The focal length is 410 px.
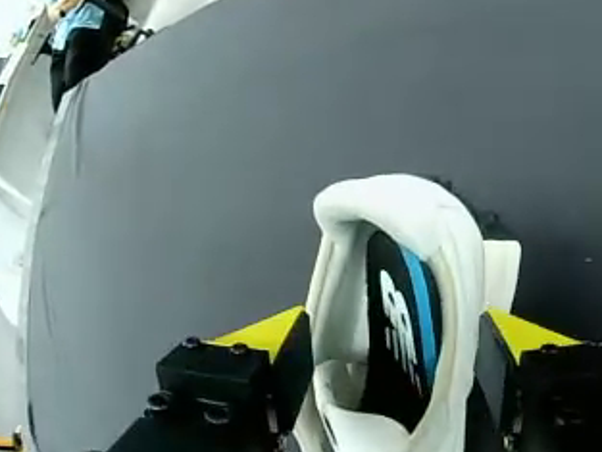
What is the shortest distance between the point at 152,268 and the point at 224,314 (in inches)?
4.67

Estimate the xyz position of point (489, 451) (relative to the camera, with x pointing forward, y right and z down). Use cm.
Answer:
(19.5, 9.9, 13.8)

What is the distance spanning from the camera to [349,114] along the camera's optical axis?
0.304m

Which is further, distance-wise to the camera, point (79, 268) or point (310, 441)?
point (79, 268)

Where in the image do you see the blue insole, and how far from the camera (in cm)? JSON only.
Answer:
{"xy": [406, 331], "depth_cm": 16.2}

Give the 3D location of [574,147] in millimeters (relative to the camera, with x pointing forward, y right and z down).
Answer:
(201, 163, -44)

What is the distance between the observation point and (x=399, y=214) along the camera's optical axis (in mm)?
145

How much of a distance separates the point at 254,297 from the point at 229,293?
28 mm

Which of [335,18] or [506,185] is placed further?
[335,18]

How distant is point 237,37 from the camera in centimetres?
42.3

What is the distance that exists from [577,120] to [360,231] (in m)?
0.158

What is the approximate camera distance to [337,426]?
13.6 cm

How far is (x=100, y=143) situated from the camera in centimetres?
56.6

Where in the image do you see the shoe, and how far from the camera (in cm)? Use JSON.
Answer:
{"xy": [449, 264], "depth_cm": 14.2}

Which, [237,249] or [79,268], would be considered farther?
[79,268]

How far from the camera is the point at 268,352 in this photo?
97 millimetres

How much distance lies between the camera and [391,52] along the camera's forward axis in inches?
11.62

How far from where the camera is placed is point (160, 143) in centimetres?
45.6

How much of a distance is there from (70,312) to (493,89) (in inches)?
23.18
